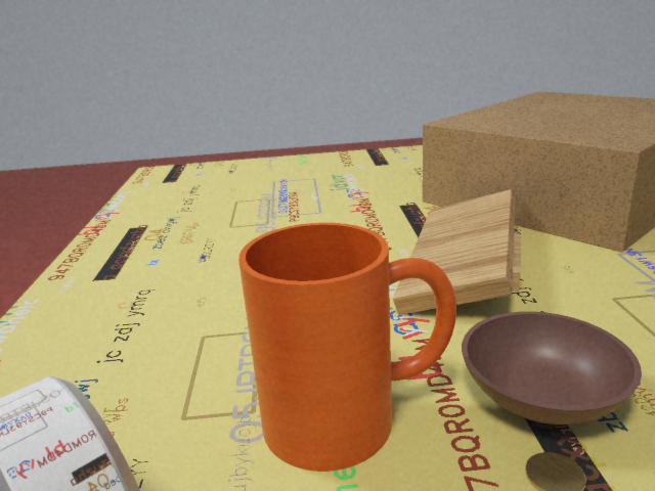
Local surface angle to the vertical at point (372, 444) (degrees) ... 0°
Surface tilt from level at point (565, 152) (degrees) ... 90°
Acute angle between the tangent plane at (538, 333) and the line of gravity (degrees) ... 33°
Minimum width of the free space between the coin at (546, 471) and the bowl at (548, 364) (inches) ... 0.5 inches
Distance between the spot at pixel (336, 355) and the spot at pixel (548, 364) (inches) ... 5.8 inches
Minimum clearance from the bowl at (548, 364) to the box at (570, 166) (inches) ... 6.6 inches
